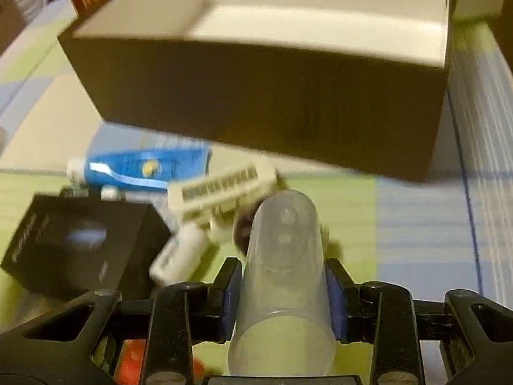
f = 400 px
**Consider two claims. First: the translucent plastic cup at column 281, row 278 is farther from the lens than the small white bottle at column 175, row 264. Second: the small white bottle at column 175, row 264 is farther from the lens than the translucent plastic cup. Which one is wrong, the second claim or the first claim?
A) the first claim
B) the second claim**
A)

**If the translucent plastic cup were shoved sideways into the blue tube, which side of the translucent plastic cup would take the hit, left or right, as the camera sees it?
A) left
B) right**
A)

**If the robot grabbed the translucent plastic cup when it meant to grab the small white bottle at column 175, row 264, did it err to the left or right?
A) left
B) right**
B)

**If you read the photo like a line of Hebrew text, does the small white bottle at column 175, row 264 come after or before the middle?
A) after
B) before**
A)

